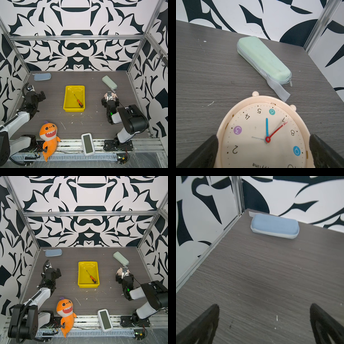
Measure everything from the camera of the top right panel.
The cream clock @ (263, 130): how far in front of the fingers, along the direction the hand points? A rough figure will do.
Approximately 3 centimeters.
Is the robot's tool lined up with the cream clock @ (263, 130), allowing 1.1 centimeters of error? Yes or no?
No
